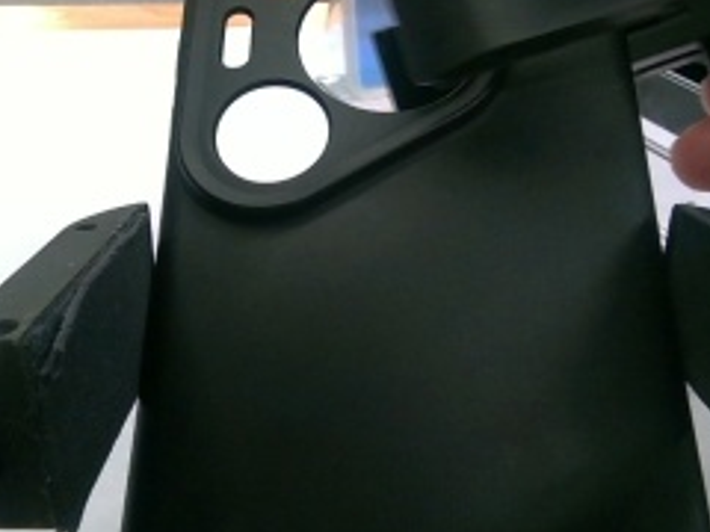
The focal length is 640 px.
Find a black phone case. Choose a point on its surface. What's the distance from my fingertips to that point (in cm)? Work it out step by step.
Where the fingertips would meet: pixel (397, 245), depth ≈ 11.2 cm
Black phone case: pixel (412, 424), depth ≈ 8.4 cm
Forward = object depth − fingertip depth = 8.4 − 11.2 = -2.8 cm
Right of the fingertips ≈ 0.0 cm
Down from the fingertips ≈ 2.3 cm
Distance = √(forward² + right² + down²) = √((-2.8)² + 0.0² + 2.3²) = 3.6 cm
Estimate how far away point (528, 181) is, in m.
0.093
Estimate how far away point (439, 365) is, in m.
0.086
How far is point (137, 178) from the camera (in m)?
0.283
